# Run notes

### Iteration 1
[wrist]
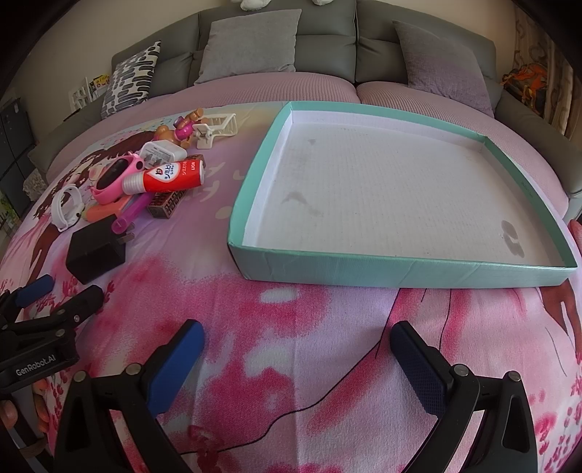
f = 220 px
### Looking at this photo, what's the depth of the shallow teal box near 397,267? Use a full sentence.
Along the camera's viewing axis, the shallow teal box near 397,267 is 0.096 metres out.

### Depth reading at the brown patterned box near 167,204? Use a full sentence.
The brown patterned box near 167,204 is at a depth of 0.161 metres.


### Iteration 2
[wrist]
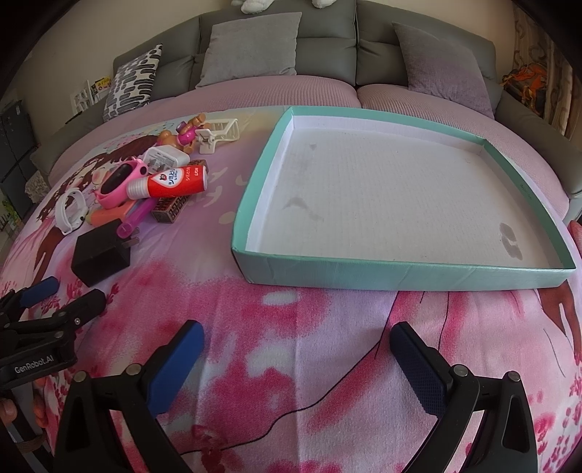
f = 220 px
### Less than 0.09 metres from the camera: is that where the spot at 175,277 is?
Nope.


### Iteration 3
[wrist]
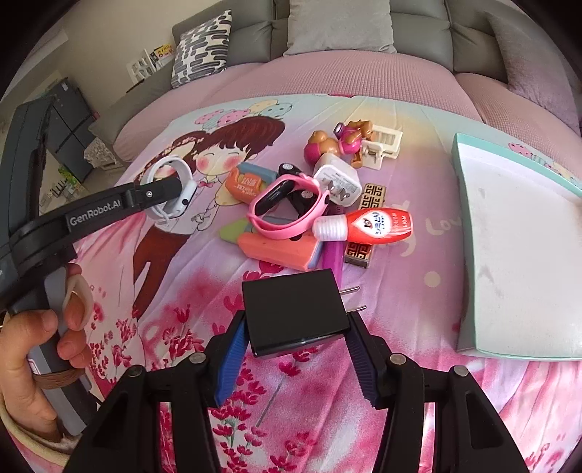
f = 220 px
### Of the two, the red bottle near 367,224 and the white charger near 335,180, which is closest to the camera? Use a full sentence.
Of the red bottle near 367,224 and the white charger near 335,180, the lower depth value goes to the red bottle.

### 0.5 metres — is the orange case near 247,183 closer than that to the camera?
Yep.

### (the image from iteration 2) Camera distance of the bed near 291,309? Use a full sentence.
By my estimate, the bed near 291,309 is 0.118 metres from the camera.

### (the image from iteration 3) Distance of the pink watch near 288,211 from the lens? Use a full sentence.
From the lens, the pink watch near 288,211 is about 0.216 metres away.


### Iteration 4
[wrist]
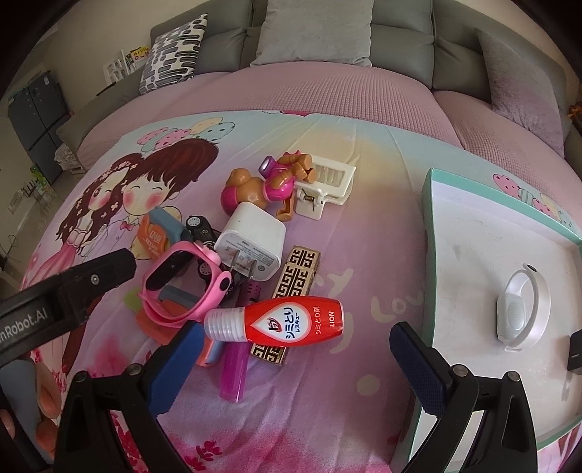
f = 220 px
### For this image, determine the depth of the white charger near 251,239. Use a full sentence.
The distance from the camera to the white charger near 251,239 is 0.130 metres.

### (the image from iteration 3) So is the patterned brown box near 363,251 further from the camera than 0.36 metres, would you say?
Nope.

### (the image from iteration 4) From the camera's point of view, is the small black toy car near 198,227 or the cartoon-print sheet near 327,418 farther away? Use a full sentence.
Between the cartoon-print sheet near 327,418 and the small black toy car near 198,227, the greater distance from the camera belongs to the small black toy car.

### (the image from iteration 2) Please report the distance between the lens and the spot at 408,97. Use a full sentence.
Along the camera's viewing axis, the spot at 408,97 is 0.435 metres out.

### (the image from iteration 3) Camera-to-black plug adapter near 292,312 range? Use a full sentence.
From where the picture was taken, the black plug adapter near 292,312 is about 0.108 metres away.

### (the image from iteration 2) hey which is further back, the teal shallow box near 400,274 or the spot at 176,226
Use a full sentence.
Given the teal shallow box near 400,274 and the spot at 176,226, the farther one from the lens is the spot at 176,226.

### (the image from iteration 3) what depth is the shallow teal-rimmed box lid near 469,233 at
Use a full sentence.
Looking through the camera, the shallow teal-rimmed box lid near 469,233 is about 0.136 metres away.

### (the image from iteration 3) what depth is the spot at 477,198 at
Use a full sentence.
From where the picture was taken, the spot at 477,198 is about 0.167 metres away.

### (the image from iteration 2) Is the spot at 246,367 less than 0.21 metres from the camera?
Yep.

